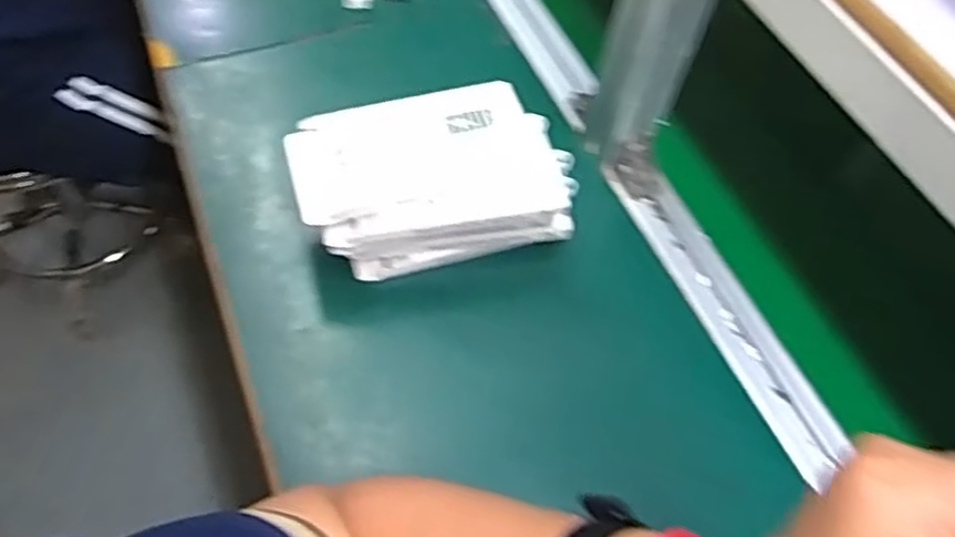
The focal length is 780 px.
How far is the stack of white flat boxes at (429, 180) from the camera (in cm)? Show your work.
Edges: (299, 217), (572, 156)
True size ~ 19.1 cm
Size in the image = sqrt((572 - 299)**2 + (217 - 156)**2) = 280 px
Depth = focal length * true size / size in the image = 780 * 19.1 / 280 = 53.2 cm
